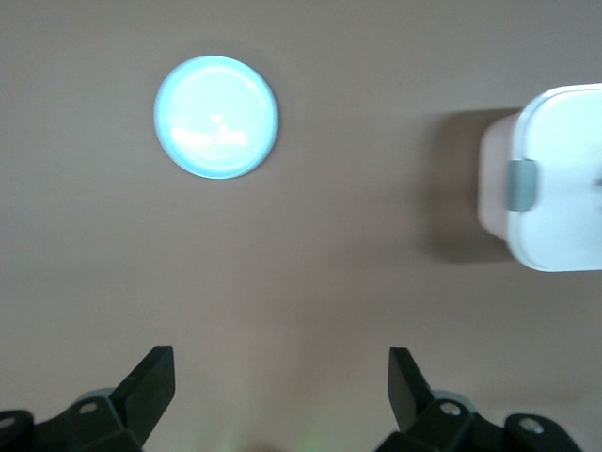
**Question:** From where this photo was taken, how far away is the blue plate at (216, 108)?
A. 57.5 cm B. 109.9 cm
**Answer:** A

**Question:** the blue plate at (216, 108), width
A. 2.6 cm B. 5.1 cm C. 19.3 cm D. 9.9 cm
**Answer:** C

